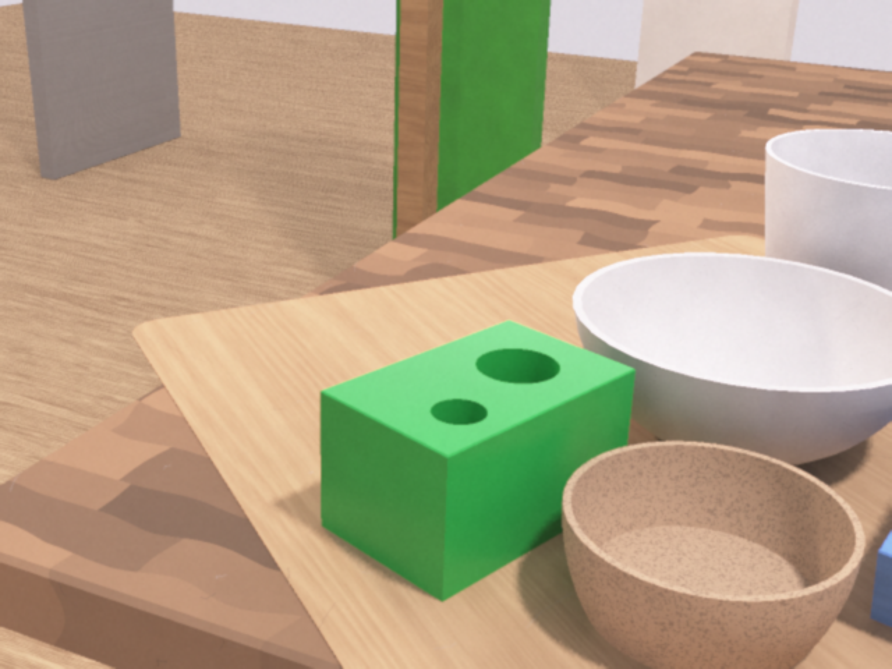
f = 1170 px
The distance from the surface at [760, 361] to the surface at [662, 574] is 15.7 cm.
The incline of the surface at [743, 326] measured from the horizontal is 56 deg.
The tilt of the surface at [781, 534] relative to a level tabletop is 73 deg.
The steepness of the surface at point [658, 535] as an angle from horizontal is 0 deg.
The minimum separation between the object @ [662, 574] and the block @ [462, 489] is 1.0 cm.
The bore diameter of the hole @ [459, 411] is 1.7 cm.
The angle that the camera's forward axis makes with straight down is 67 deg.
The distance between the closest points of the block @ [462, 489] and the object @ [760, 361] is 0.8 cm.
